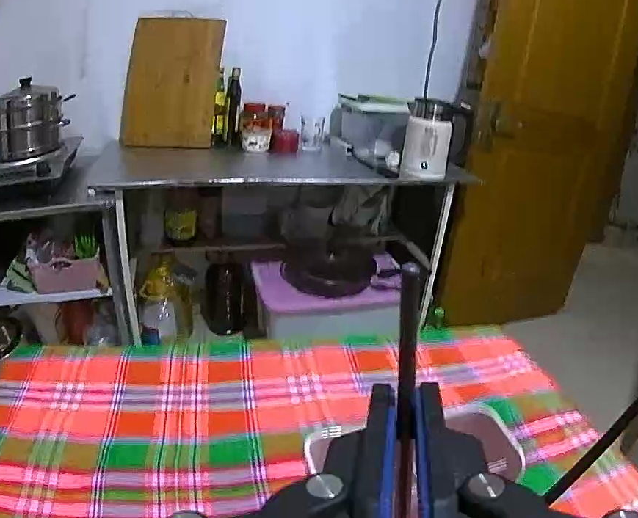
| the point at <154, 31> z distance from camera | 129.7 cm. |
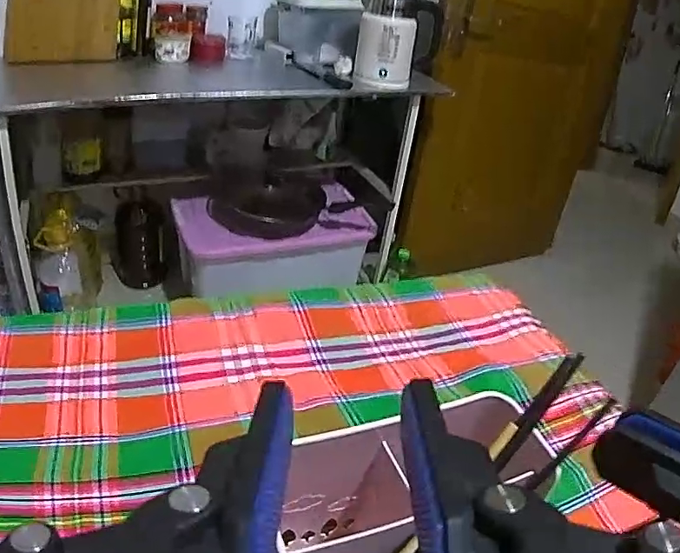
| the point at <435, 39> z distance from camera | 127.0 cm. |
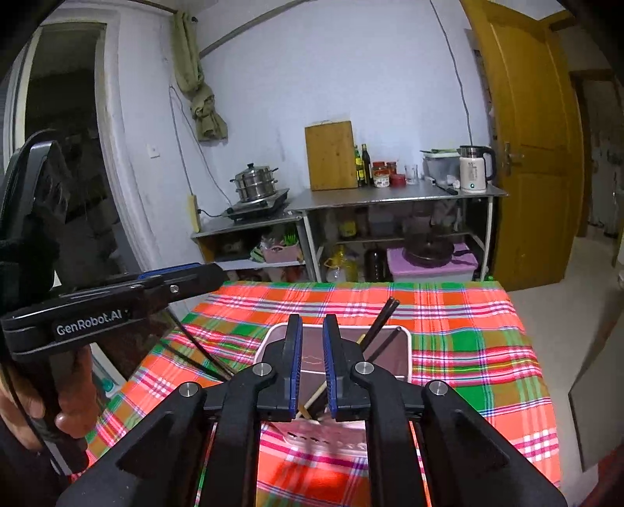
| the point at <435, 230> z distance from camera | 135.3 cm. |
